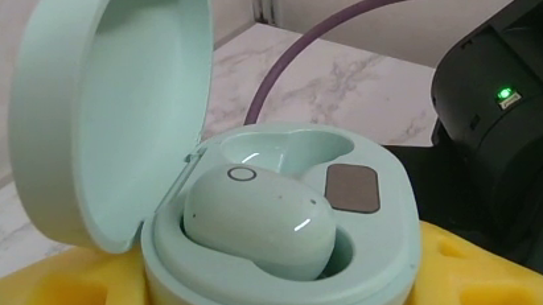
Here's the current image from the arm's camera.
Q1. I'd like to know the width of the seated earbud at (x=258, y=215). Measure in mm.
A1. 12mm

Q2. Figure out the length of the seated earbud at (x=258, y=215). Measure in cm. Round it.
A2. 2cm

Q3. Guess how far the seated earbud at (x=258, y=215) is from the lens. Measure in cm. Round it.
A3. 7cm

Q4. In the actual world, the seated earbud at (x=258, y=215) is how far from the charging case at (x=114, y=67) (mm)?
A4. 34mm

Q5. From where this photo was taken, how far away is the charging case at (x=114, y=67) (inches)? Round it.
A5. 3in

